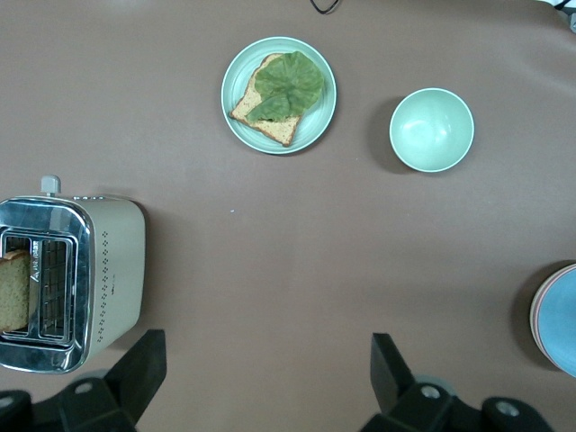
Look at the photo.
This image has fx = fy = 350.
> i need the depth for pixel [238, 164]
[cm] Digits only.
63.2
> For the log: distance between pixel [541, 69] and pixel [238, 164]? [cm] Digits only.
55.2
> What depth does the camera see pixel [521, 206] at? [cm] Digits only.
61.3
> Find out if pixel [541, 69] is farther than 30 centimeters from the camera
yes
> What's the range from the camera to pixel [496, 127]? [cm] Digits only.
60.6
